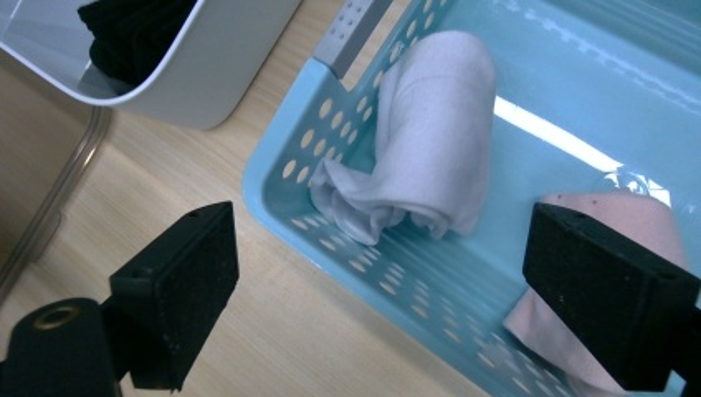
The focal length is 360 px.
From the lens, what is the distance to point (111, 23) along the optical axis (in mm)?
167

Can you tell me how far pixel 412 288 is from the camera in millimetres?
168

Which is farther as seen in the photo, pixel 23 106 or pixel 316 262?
pixel 23 106

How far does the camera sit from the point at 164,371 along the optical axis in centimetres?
6.6

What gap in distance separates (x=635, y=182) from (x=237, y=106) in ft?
0.778

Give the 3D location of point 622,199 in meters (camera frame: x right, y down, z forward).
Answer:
(0.115, 0.001, 0.151)

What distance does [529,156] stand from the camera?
200 millimetres

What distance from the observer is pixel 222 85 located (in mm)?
208

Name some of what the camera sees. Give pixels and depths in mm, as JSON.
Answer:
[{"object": "pink rolled cloth", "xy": [653, 227], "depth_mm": 147}, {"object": "light blue basket", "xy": [285, 177], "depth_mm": 153}, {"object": "rolled white sock", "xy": [430, 138], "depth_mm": 138}]

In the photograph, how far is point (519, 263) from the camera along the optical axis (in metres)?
0.198

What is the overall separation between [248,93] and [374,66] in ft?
0.341

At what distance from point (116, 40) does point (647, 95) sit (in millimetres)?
272

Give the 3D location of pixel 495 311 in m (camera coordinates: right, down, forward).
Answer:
(0.080, 0.063, 0.198)

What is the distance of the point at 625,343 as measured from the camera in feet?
0.220

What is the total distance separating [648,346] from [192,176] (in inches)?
9.52

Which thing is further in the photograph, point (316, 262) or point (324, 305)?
point (324, 305)

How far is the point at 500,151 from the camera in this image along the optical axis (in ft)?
0.665

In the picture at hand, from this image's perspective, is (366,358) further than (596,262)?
Yes
